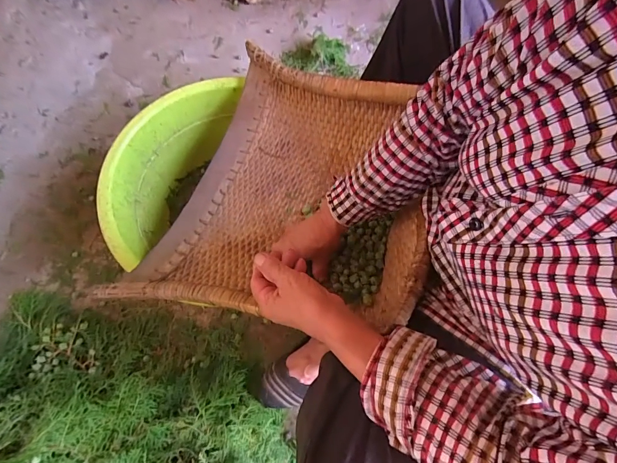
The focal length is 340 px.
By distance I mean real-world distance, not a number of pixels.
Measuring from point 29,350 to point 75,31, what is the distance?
92.7 cm

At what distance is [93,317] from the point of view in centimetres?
69.4

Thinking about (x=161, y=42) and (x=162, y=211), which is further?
(x=161, y=42)

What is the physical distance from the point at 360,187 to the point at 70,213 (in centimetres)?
74.7

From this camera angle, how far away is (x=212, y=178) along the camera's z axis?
0.63 m

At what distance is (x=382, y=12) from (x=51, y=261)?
44.15 inches

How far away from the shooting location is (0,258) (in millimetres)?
764

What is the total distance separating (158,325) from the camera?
69.4cm

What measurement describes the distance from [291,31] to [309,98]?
0.54m

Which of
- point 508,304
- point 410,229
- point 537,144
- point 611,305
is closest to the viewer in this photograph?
point 611,305

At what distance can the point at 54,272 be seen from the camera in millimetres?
751

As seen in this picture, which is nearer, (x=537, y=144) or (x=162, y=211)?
(x=537, y=144)

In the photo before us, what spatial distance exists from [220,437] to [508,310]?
0.55 m

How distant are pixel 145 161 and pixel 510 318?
0.68 meters

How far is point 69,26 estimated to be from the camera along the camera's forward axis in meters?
1.03

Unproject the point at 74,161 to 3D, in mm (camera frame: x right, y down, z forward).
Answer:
(-584, -175, 840)

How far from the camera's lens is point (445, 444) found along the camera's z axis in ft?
0.88

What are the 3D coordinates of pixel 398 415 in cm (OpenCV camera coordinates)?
(7.6, 15.5, 28.4)

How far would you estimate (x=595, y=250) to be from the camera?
201mm

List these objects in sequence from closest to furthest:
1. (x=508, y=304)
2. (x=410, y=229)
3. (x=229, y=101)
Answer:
(x=508, y=304)
(x=410, y=229)
(x=229, y=101)

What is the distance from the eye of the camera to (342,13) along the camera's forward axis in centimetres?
103.8

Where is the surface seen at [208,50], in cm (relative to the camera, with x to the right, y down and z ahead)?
(-29.8, -53.8, 100.2)
